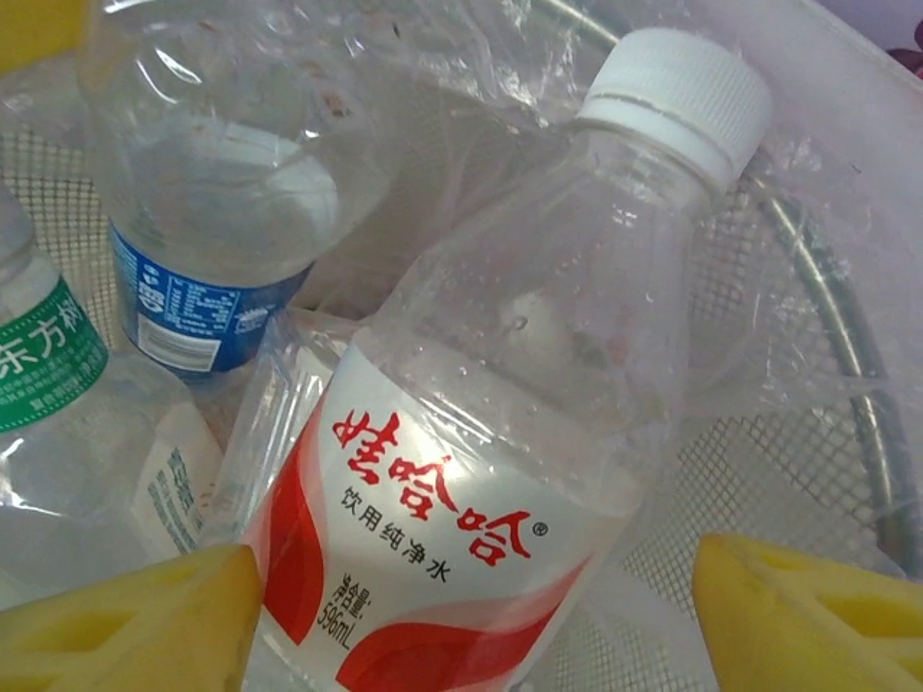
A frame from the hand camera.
(1) Would a rule saying the gripper must be to the right of the blue-labelled bottle at (201, 260), in the camera's view, be satisfied?
Solution: Yes.
(2) If you index the photo as a matrix with rows counted from the top, does the red-white label at (491, 462) sit in an earlier row than the blue-labelled bottle at (201, 260)?
Solution: No.
(3) If you had to nudge the blue-labelled bottle at (201, 260) into the gripper's reach, which direction, right or left, in the camera frame would you nudge it?
Solution: Right.
(4) With fake shallow focus locked on the nearest part of the scene, which of the red-white label at (491, 462) or the blue-labelled bottle at (201, 260) would look crisper?
Solution: The red-white label.
(5) For a time-of-flight sensor at the lens, would the red-white label at (491, 462) or the blue-labelled bottle at (201, 260) return its echo later? Answer the blue-labelled bottle at (201, 260) or the red-white label at (491, 462).
Solution: The blue-labelled bottle.
